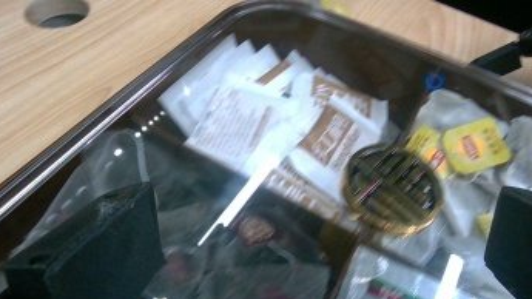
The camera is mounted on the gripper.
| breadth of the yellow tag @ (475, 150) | 3.2 cm. |
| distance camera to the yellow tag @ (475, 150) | 18.8 cm. |
